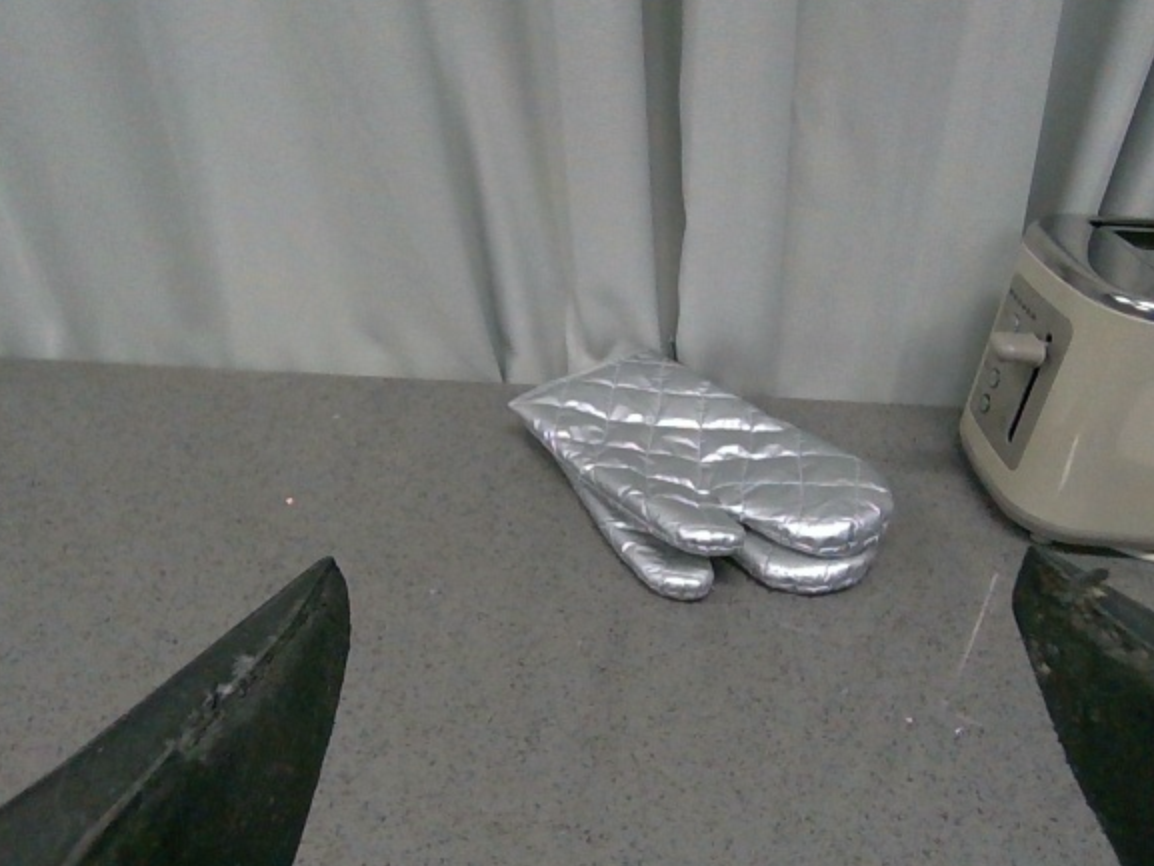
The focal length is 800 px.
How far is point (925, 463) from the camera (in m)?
0.623
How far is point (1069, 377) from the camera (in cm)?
47.8
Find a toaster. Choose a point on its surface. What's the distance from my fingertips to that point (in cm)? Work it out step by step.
Where the fingertips would meet: pixel (678, 574), depth ≈ 10.2 cm
Toaster: pixel (1099, 427), depth ≈ 47.8 cm
Ahead = object depth − fingertip depth = 47.8 − 10.2 = 37.6 cm
Right of the fingertips ≈ 29.3 cm
Down from the fingertips ≈ -2.0 cm
Distance = √(ahead² + right² + down²) = √(37.6² + 29.3² + (-2.0)²) = 47.7 cm
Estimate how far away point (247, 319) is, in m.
0.701
